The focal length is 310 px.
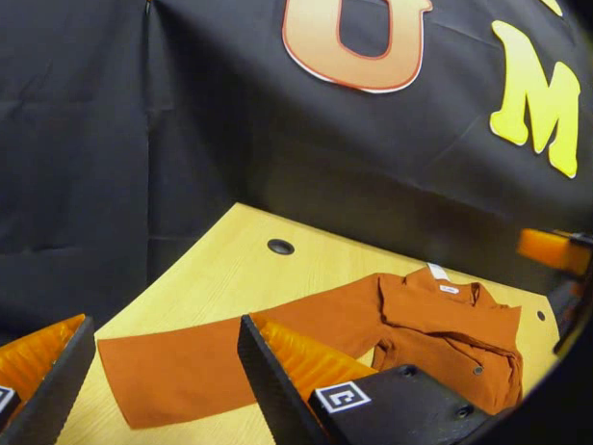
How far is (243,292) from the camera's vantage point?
1.356ft

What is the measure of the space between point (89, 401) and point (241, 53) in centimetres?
65.5

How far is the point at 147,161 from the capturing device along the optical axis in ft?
1.881

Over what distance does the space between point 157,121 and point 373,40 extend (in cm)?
48.8

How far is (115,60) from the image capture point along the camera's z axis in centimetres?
45.1

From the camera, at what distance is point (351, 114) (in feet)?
1.777

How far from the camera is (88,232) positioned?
519mm

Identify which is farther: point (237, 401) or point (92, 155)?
point (92, 155)

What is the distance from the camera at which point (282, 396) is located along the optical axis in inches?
3.58

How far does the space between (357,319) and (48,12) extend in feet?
2.569

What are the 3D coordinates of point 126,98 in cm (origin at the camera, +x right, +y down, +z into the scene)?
(-32.1, -28.5, 49.7)

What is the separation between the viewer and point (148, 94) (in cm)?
53.1

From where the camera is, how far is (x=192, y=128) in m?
0.598

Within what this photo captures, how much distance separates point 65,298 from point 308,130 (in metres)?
0.657

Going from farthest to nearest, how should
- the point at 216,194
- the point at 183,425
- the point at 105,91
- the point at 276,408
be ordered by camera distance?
the point at 216,194 > the point at 105,91 > the point at 183,425 > the point at 276,408

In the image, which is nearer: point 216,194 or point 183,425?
point 183,425

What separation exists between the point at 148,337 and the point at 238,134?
0.472 meters

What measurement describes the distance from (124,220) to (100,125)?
0.233 meters

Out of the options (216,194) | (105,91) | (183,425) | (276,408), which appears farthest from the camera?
(216,194)

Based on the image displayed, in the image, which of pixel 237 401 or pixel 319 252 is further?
pixel 319 252

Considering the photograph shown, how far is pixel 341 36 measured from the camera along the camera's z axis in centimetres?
49.3

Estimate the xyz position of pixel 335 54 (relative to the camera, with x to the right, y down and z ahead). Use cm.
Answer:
(10.4, -34.4, 50.6)

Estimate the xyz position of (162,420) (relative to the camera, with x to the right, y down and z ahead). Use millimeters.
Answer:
(-92, 203, 202)
